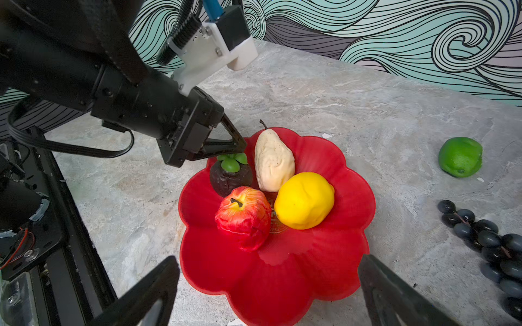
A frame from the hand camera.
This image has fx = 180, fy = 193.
**Quick one, camera's view: which side of the dark mangosteen is closer to the gripper, right or left?**
right

**If the dark mangosteen switched sides relative to the gripper, would it end up on the camera's right?**
yes

